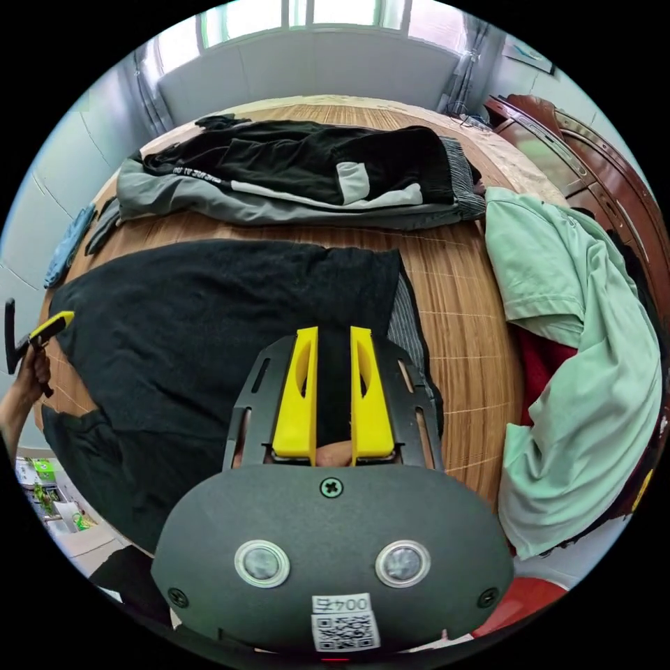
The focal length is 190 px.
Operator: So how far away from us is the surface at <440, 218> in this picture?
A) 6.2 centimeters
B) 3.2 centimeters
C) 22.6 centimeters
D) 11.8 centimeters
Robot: C)
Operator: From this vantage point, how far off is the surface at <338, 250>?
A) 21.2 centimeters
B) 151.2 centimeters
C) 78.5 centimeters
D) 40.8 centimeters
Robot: A)
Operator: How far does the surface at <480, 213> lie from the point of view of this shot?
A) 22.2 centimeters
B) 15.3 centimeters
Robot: A)
